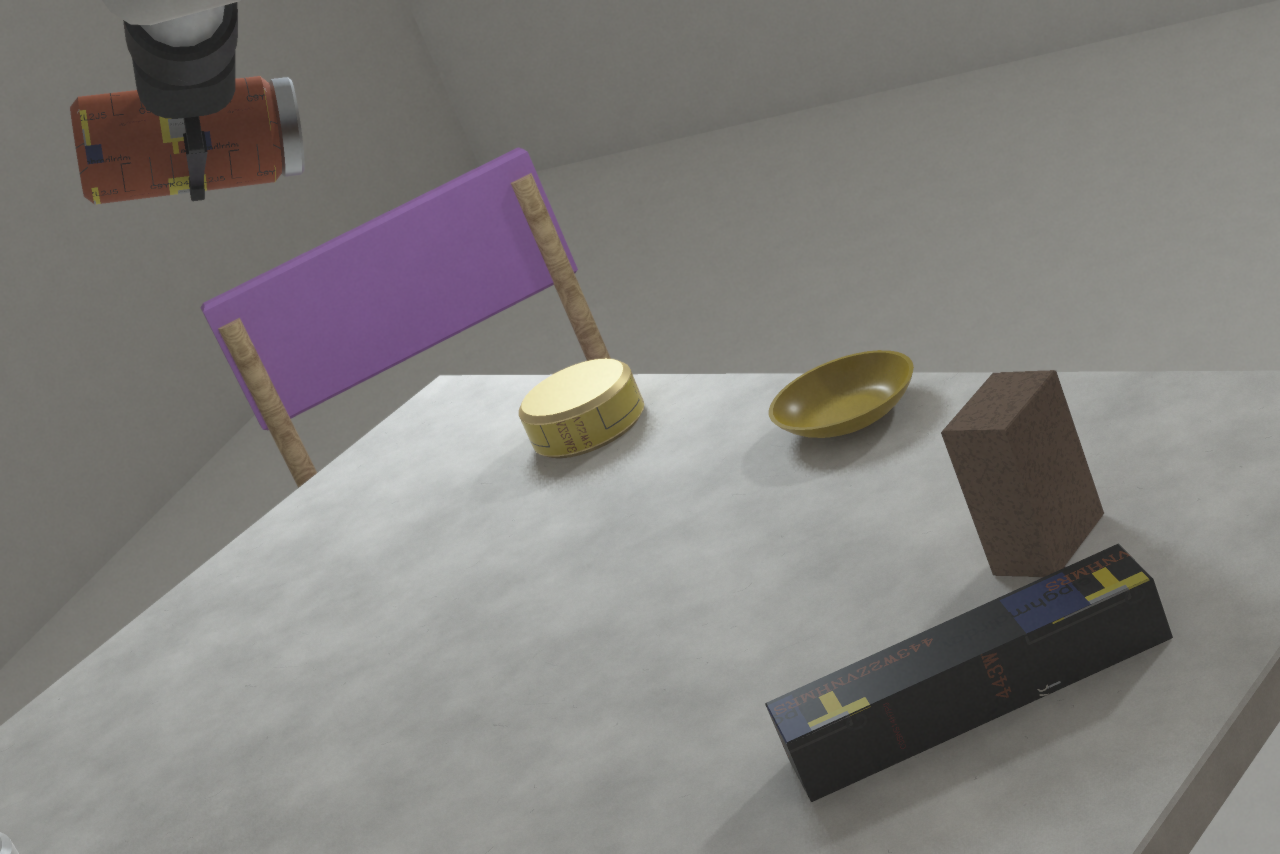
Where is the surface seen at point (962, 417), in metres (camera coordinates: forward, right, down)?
(1.153, 0.168, -0.005)

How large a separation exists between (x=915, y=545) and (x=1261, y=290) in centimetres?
241.1

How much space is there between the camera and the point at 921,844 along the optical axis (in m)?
1.00

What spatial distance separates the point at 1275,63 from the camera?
14.197 feet

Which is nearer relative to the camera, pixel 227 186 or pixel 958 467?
pixel 958 467

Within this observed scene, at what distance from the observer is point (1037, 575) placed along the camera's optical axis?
3.823ft

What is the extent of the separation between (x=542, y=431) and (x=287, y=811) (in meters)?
0.38

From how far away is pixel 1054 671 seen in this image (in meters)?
1.06

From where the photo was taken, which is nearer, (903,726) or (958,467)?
(903,726)

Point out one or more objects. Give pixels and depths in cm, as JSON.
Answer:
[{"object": "bowl", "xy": [842, 394], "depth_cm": 144.6}]

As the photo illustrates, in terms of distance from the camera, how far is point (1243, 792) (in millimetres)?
2439

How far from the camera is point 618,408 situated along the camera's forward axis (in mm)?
1524

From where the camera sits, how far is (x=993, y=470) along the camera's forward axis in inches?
44.96

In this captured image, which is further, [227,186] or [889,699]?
[227,186]

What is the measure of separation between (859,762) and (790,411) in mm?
413

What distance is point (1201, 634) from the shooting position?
3.495 ft

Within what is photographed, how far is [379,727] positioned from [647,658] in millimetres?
170

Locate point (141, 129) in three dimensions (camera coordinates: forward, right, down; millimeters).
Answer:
(1426, -322, -192)
